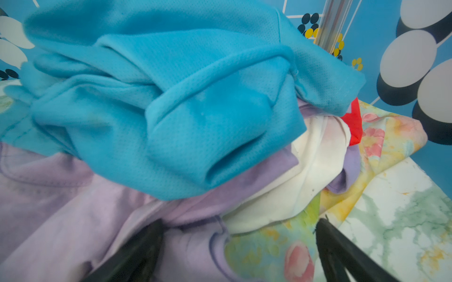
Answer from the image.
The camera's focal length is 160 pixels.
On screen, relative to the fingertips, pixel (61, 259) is lower.
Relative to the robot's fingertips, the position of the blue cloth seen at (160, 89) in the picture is higher.
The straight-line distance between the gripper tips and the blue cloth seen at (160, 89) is 82 millimeters.
